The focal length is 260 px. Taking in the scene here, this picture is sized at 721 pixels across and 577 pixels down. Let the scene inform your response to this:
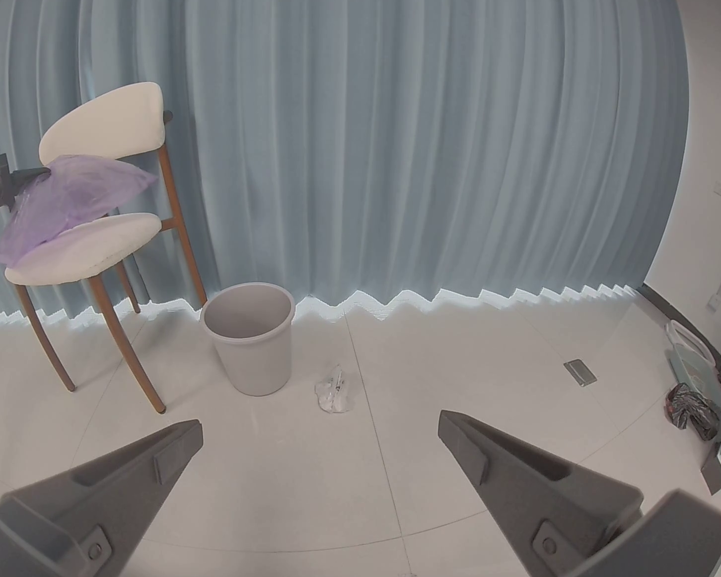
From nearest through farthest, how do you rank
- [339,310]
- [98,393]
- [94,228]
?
1. [94,228]
2. [98,393]
3. [339,310]

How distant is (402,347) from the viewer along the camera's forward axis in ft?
2.812

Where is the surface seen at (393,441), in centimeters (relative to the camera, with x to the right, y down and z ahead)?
(8.8, 37.0, 57.3)

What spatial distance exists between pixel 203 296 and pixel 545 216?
140.1 cm

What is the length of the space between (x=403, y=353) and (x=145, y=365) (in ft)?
2.798

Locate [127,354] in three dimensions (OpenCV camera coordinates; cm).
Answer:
(-50.6, 14.3, 41.5)

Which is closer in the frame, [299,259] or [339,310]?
[299,259]

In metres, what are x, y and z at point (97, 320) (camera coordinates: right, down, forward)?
(-1.095, 0.127, 0.735)

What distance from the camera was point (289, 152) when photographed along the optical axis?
674 millimetres

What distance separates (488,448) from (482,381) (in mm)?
805

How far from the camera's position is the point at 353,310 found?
1003 mm

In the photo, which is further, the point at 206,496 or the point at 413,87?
the point at 413,87

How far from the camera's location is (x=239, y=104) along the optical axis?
1.922 ft

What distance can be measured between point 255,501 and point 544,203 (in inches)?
52.41

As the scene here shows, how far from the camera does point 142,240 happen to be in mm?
453

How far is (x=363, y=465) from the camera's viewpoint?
51.3 centimetres

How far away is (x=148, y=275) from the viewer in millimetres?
786

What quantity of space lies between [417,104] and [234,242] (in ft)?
2.294

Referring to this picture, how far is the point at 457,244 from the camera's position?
3.201 ft

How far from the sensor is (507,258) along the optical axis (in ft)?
3.426

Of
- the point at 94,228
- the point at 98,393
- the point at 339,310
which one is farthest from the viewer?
the point at 339,310

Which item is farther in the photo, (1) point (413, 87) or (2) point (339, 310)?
(2) point (339, 310)

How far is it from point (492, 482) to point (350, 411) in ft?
2.055
